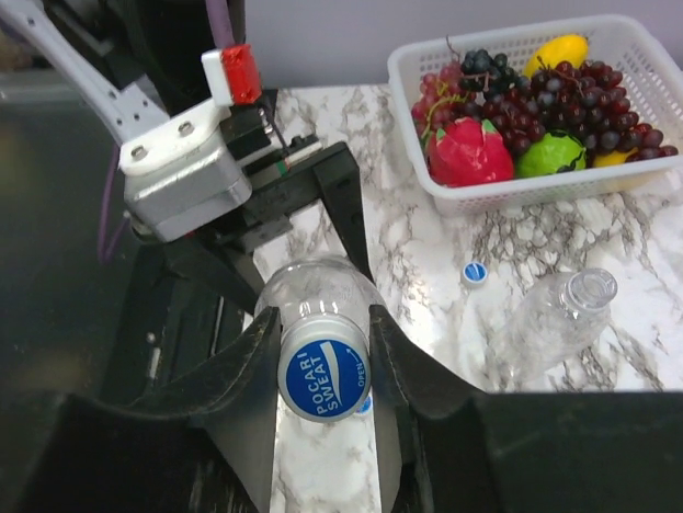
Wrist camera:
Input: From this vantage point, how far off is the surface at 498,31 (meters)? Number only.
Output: 0.590
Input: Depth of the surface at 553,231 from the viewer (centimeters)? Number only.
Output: 55.5
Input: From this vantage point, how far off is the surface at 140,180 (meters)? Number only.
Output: 0.156
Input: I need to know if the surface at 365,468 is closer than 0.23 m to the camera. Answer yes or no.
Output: no
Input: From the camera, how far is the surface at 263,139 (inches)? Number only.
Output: 6.4
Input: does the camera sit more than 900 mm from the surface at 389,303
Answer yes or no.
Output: no
